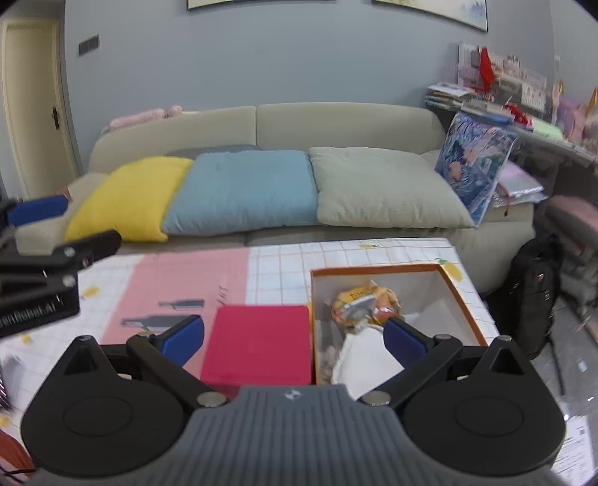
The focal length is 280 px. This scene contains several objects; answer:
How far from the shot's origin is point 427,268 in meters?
0.413

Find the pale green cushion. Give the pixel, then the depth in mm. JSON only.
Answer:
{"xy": [381, 186], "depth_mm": 694}

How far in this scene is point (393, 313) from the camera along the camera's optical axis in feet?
1.225

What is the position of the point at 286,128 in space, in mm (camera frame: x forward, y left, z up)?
(1223, 44, 577)

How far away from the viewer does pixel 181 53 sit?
1122 millimetres

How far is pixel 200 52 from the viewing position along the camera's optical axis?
113.3 centimetres

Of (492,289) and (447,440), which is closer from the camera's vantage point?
(447,440)

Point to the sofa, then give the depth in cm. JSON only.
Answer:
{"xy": [336, 119], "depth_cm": 122.3}

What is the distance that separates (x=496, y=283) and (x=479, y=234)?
0.221 meters

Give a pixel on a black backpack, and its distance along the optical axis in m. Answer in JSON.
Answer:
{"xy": [534, 292], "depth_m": 0.640}

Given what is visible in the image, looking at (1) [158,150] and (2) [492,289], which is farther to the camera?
(1) [158,150]

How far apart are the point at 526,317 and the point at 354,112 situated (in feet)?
3.761

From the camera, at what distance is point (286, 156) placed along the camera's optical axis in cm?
86.6

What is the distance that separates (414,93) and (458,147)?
0.748 m

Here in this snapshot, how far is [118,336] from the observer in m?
0.439

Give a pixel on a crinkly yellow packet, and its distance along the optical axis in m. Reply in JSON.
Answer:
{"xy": [362, 303], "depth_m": 0.379}

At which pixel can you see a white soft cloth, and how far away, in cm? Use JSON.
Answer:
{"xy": [362, 359], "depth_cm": 29.2}

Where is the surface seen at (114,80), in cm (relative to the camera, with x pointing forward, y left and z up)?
(114.4, 105.7, 100.3)

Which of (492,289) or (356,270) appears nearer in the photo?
(356,270)

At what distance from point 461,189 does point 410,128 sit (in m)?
0.614

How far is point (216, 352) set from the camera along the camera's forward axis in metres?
0.289

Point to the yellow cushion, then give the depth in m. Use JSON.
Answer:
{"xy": [130, 194], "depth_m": 0.727}

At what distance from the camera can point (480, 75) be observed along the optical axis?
1.091 meters
